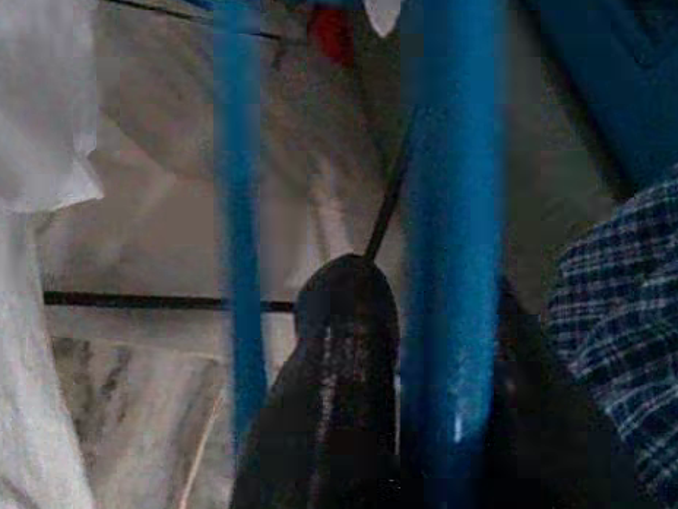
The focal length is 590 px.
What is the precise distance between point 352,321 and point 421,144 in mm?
23

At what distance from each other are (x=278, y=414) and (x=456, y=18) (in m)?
0.048

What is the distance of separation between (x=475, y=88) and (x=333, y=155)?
962mm

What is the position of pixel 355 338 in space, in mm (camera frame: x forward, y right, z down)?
(69, 2, 10)

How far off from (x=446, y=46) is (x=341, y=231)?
86.4 centimetres

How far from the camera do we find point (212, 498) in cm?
68.3

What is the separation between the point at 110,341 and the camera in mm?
735

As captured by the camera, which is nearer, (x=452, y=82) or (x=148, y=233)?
(x=452, y=82)

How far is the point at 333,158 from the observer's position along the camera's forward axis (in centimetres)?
101.2

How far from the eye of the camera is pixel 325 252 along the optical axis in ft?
2.937

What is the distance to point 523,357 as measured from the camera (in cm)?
6.5

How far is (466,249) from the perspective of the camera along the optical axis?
0.063 m

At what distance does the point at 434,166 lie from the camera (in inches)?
2.60

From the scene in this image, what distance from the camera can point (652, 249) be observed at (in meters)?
0.417

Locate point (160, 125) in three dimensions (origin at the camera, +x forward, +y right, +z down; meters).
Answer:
(0.917, -0.278, -0.202)

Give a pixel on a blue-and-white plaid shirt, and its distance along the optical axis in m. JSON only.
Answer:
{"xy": [677, 356], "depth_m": 0.306}

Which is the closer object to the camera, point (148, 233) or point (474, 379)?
point (474, 379)

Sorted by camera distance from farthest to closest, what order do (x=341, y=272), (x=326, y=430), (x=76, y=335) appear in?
(x=76, y=335) → (x=341, y=272) → (x=326, y=430)

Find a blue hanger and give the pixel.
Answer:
(458, 195)
